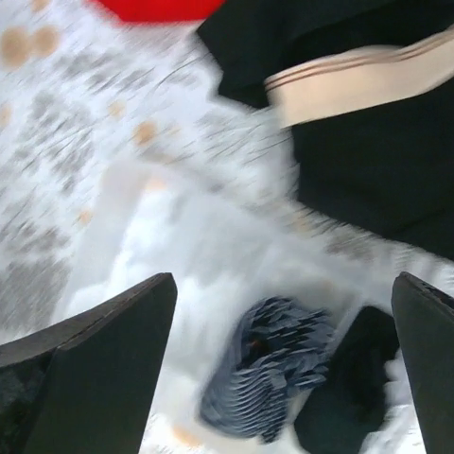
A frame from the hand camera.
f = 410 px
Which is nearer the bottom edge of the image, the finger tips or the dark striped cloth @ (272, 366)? the dark striped cloth @ (272, 366)
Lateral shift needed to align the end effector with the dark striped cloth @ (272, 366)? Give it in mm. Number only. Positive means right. -7
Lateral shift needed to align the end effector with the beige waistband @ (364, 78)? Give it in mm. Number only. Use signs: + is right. 51
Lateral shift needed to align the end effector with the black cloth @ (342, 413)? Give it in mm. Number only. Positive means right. 40
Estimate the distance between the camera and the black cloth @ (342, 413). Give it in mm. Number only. 268
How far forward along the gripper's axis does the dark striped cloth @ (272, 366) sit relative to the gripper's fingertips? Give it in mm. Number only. 28
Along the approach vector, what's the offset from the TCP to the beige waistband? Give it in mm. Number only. 157
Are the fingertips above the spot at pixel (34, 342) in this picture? yes
